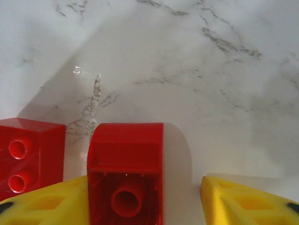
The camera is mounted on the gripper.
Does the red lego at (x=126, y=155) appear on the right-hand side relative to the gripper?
Nope

